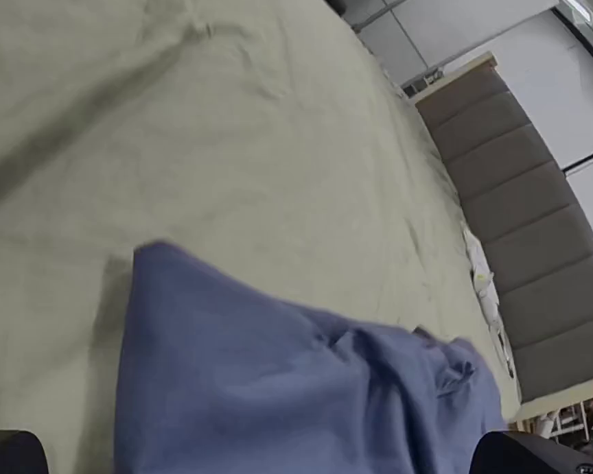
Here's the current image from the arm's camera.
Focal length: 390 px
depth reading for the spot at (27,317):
10.2 cm
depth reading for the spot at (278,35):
44.5 cm
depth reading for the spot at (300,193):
29.4 cm
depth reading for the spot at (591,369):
79.2 cm
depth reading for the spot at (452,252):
74.0 cm
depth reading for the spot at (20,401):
8.8 cm
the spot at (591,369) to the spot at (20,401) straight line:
114.4 cm
